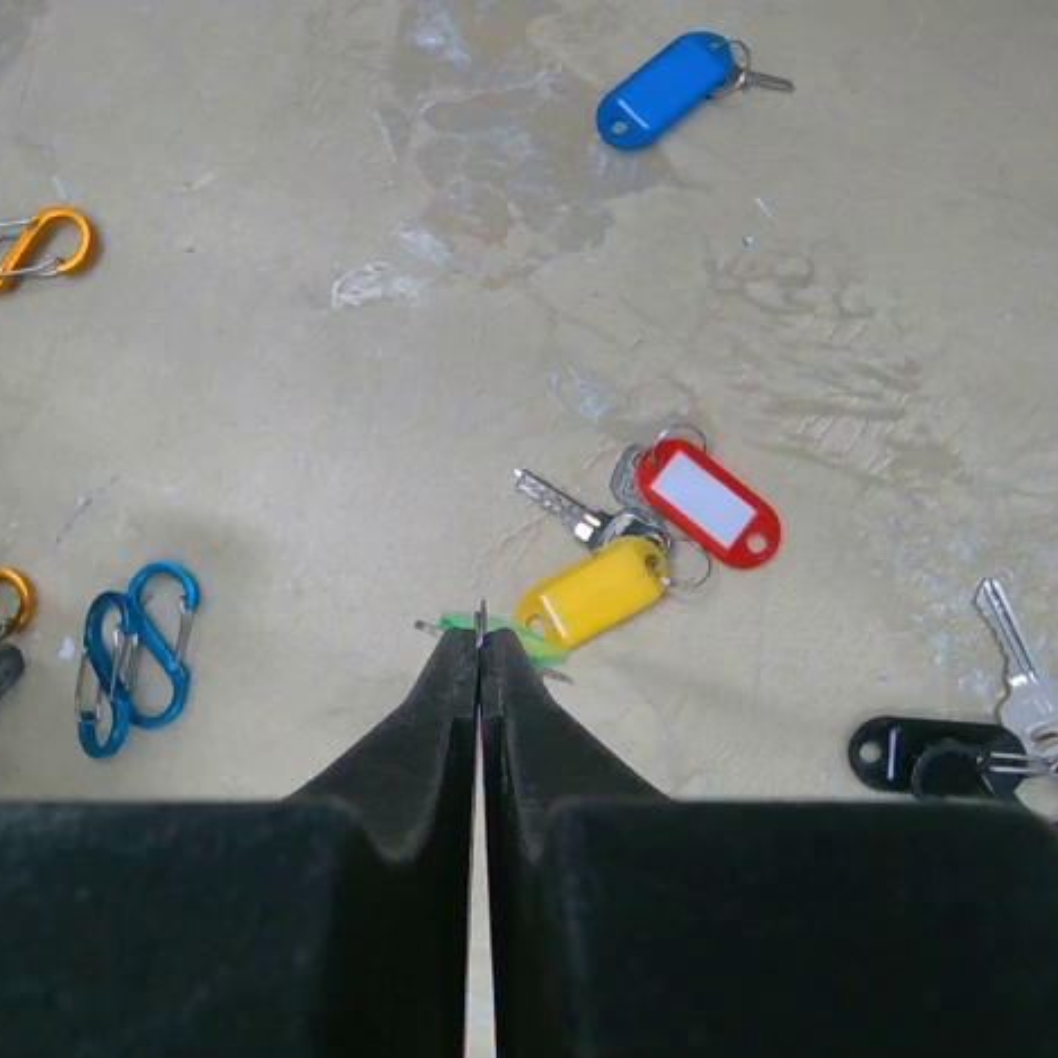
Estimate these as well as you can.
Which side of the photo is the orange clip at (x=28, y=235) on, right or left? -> left
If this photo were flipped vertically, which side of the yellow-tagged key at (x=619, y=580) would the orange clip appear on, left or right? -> left
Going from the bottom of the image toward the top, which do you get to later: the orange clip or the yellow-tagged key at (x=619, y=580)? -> the orange clip
